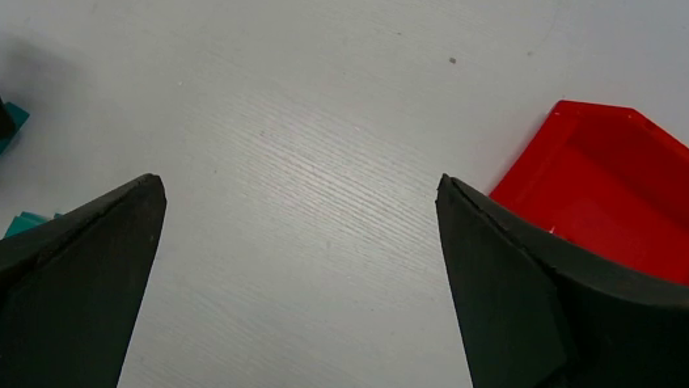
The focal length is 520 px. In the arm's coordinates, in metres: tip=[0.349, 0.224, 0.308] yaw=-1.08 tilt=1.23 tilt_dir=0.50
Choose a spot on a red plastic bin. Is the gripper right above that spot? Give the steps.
Red plastic bin: pixel (601, 178)
Where the gripper would land: (318, 268)
Gap right in the picture ~ 0.245 m
Gap up in the picture ~ 0.077 m
Picture right, in the arm's axes = (cos(yaw), sin(yaw)) = (cos(-1.08), sin(-1.08)) = (0.471, -0.882)
Picture up, in the arm's axes = (-sin(yaw), cos(yaw)) = (0.882, 0.471)
Move = gap right * picture right + gap up * picture up = 0.245 * (0.471, -0.882) + 0.077 * (0.882, 0.471) = (0.183, -0.180) m
New position = tip + move = (0.349, 0.224) + (0.183, -0.180) = (0.532, 0.044) m
Distance to move = sqrt(0.183**2 + (-0.180)**2) = 0.257 m
Lined up (within 0.02 m)? 0.257 >= 0.02, so no
